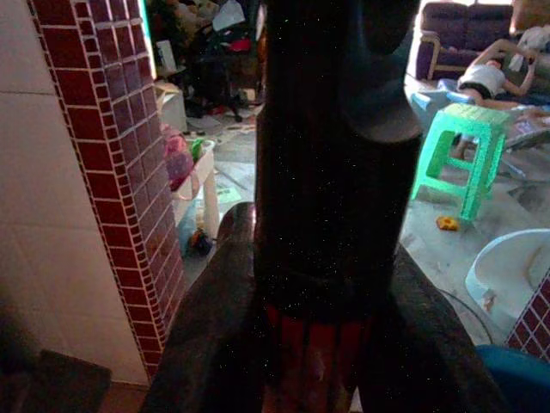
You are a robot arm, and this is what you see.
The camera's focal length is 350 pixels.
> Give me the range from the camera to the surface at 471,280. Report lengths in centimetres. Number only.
112.6
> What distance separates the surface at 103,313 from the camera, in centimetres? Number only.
73.2
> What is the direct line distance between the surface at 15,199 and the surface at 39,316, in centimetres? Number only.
31.4
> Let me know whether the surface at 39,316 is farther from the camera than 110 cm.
nope
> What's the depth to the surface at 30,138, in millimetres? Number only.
538
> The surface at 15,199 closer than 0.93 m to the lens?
yep
